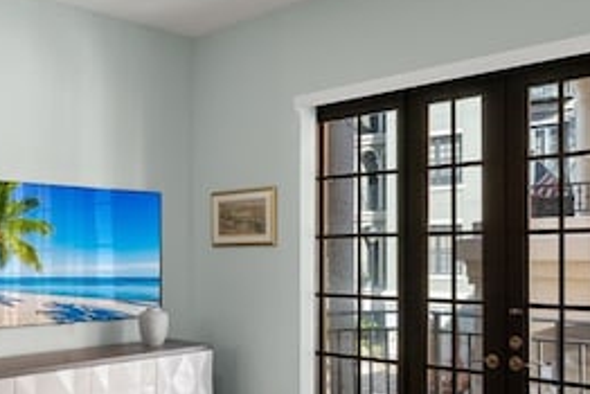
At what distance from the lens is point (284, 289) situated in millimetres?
4286

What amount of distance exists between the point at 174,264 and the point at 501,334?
7.48ft

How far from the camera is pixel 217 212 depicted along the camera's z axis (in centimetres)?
472

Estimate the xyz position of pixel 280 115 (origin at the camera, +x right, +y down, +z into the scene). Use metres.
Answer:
(-0.10, -0.49, 4.42)

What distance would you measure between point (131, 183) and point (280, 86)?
115 cm

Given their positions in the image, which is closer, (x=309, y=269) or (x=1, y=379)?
(x=1, y=379)

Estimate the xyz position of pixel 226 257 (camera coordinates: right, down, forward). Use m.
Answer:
(-0.46, 0.41, 4.63)

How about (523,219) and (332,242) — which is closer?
(523,219)

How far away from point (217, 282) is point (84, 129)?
1.31 m

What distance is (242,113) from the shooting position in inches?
184

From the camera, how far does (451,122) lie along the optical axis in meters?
3.77

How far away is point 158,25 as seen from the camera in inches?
187

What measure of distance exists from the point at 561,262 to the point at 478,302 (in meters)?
0.47

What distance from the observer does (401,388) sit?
3.83 metres

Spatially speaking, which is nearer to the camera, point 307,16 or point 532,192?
point 532,192

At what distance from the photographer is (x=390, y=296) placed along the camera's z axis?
155 inches

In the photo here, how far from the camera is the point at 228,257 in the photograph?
4615 mm

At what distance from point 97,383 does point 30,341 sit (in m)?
0.55

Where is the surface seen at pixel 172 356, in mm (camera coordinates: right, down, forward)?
(-729, 953, 4075)

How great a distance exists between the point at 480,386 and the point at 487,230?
2.58 ft

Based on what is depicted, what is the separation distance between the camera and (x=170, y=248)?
15.6ft
